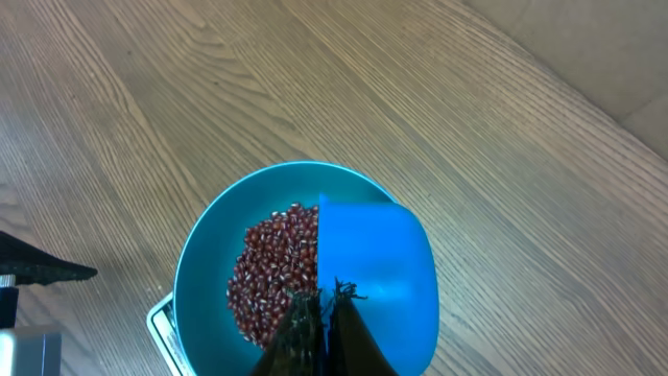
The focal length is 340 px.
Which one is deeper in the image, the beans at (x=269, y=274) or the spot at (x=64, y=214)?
the spot at (x=64, y=214)
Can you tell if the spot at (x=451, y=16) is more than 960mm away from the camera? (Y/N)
N
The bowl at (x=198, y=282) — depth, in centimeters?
approximately 24.1cm
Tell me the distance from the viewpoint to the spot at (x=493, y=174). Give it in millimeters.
approximately 334mm
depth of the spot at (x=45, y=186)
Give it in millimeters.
approximately 364mm
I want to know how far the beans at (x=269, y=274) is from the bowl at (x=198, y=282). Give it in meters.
approximately 0.053m
